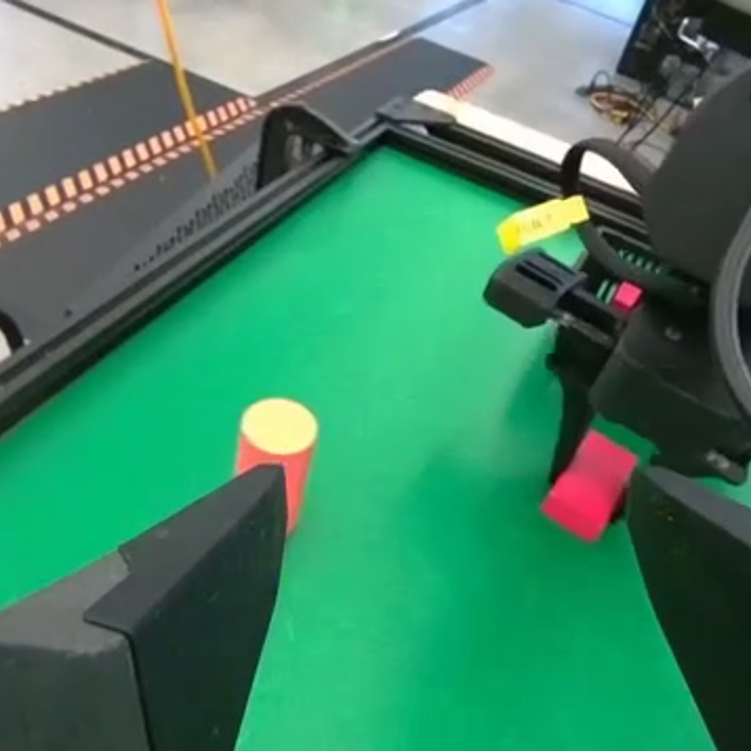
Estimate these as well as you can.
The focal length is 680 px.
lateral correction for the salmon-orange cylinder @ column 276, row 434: left
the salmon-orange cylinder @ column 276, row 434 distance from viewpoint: 263 millimetres
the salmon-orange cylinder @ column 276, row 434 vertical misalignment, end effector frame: 52 millimetres down
